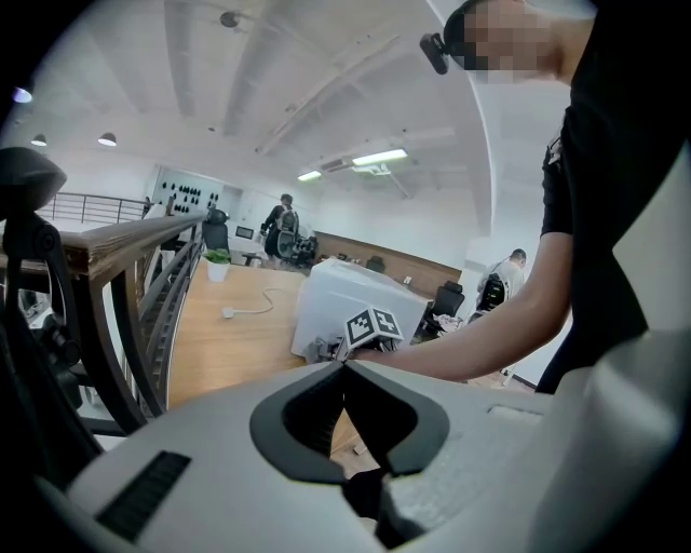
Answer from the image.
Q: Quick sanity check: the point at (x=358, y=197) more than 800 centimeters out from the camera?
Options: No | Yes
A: No
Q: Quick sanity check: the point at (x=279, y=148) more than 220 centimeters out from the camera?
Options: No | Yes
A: Yes
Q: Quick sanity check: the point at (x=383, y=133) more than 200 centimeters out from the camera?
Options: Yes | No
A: Yes
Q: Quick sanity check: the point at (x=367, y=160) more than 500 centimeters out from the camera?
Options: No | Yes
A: No
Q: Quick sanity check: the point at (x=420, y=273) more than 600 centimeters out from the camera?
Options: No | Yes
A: No
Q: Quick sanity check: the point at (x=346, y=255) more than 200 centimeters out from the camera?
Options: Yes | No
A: Yes
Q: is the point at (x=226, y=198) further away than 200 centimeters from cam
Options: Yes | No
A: Yes
